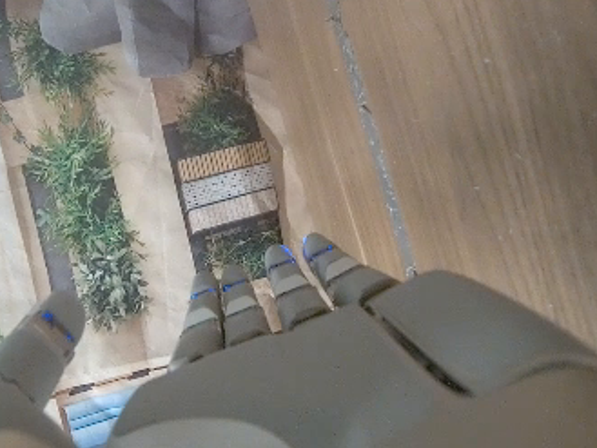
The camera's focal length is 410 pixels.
whats closer to the camera the point at x=465, y=200 or the point at x=49, y=289

The point at x=465, y=200 is nearer the lens.

Quick one: depth of the point at x=401, y=0 in mm? A rough figure will do.

Its depth is about 209 mm.

depth from camera for the point at x=240, y=60
Answer in mm. A rough figure will do.

It's 531 mm away.

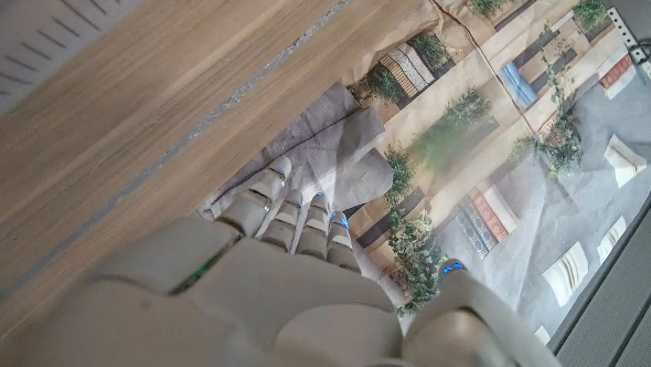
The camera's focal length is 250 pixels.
whats closer to the camera the point at x=616, y=336 or the point at x=365, y=224

The point at x=365, y=224 is nearer the lens.

Quick one: depth of the point at x=534, y=275 in mm? A rough figure will do.

Its depth is about 607 mm.

depth from camera for the point at x=236, y=158
Answer in mm. A rough figure will do.

It's 484 mm away.

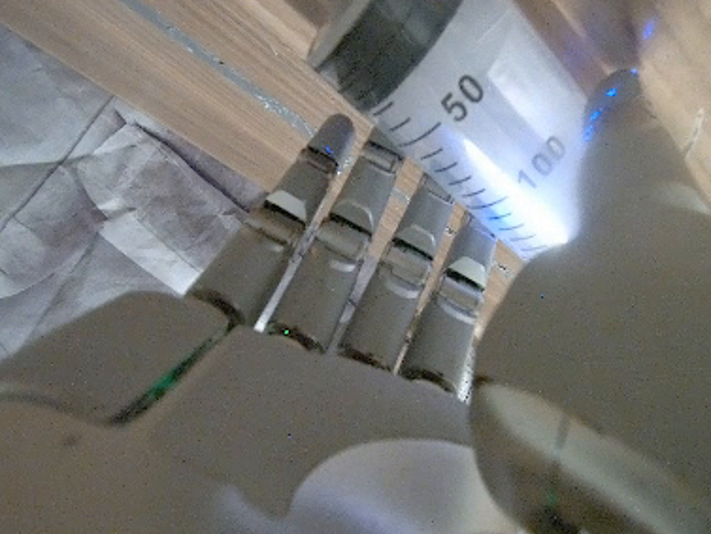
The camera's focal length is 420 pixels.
whats closer to the camera the point at x=36, y=161 or the point at x=519, y=151

The point at x=519, y=151 is nearer the lens.

Quick one: depth of the point at x=244, y=57 in mm? A rough figure will do.

Its depth is about 235 mm.

depth from camera for the point at x=106, y=274
Answer in mm. A rough figure will do.

It's 469 mm away.

